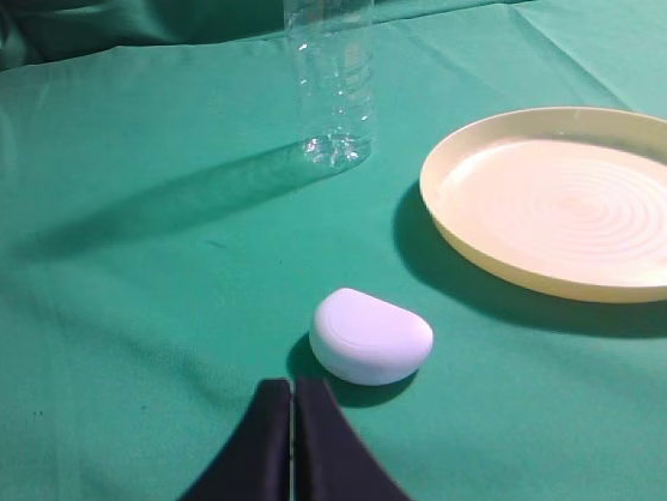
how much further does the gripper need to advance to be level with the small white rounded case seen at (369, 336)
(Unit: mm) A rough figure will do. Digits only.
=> 141
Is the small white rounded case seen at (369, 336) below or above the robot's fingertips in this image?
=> above
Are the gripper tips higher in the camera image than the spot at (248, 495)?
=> yes
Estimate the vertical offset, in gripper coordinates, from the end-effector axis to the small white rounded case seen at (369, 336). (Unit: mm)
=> down 54
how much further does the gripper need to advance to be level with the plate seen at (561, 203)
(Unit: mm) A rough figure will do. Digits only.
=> 251
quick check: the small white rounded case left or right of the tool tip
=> right
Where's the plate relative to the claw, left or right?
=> right
